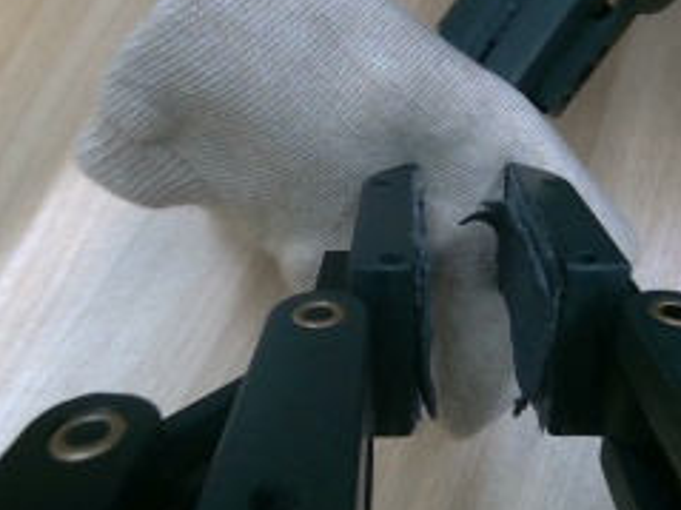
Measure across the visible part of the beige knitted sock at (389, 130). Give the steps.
True size ≈ 4.6 cm
Edges: (287, 276), (450, 46)
Apparent size = √((450 − 287)² + (276 − 46)²) = 282 px
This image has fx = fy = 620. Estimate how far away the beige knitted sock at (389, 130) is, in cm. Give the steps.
Distance from the camera = focal length × true size / apparent size = 620 × 4.6 / 282 = 10.1 cm
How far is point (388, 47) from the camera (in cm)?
9.5
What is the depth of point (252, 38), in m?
0.093
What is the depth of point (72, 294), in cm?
12.7
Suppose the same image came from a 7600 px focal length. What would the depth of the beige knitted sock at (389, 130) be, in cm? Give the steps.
Distance from the camera = focal length × true size / apparent size = 7600 × 4.6 / 282 = 124.0 cm
